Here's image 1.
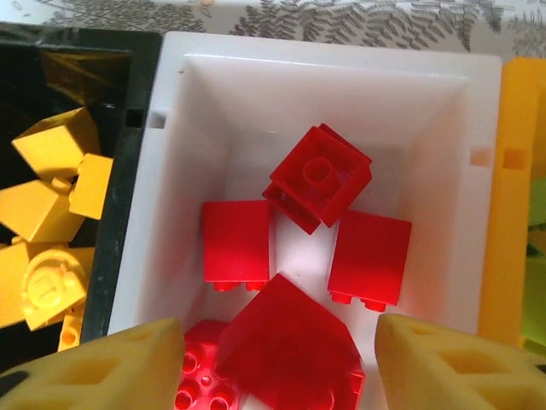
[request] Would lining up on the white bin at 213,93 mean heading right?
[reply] No
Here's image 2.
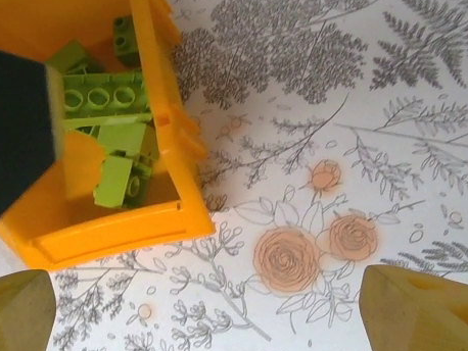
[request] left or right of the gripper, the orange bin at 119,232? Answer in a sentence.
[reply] Relative to the end effector, the orange bin at 119,232 falls on the left.
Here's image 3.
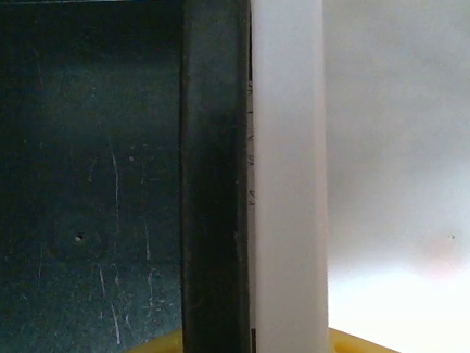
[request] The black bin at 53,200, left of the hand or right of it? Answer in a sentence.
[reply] To line up with the black bin at 53,200, the gripper must shift left.
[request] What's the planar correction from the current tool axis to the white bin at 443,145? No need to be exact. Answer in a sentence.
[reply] Relative to where the gripper currently aims, the white bin at 443,145 lies 6 cm right and 3 cm up.
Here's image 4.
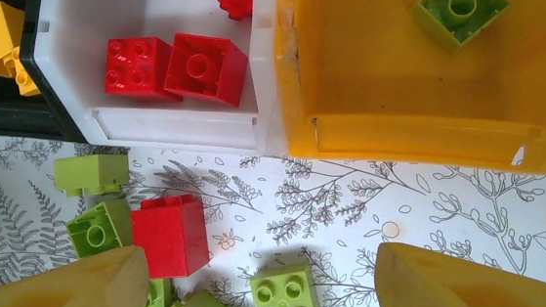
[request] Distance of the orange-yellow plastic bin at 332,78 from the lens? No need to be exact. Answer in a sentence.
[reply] Seen from the camera, the orange-yellow plastic bin at 332,78 lies at a depth of 22 cm.
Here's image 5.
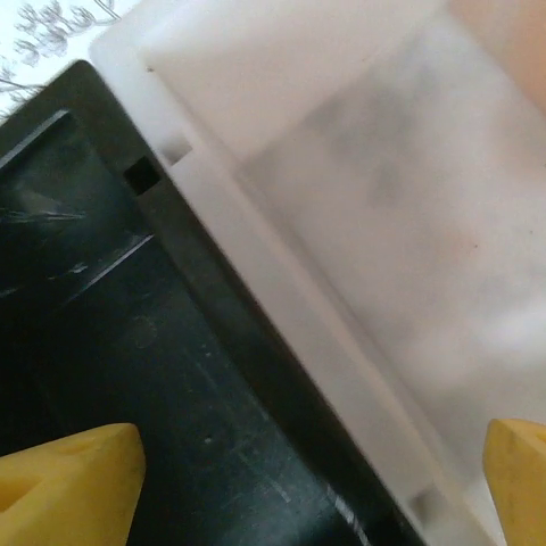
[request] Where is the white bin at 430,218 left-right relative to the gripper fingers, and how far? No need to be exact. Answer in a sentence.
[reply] Measured sideways from the fingers, the position of the white bin at 430,218 is 4 cm right.
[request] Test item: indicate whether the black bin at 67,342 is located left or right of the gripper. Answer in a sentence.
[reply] With respect to the fingers, the black bin at 67,342 is located on the left.
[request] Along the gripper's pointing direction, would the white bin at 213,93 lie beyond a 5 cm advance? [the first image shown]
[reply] Yes
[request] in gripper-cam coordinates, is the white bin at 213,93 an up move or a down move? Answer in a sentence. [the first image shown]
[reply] Aiming the end effector at the white bin at 213,93 requires, in the camera image, a move up.
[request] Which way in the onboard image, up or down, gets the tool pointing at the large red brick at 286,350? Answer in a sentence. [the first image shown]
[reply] Seen from the hand camera, aiming at the large red brick at 286,350 calls for a shift down.
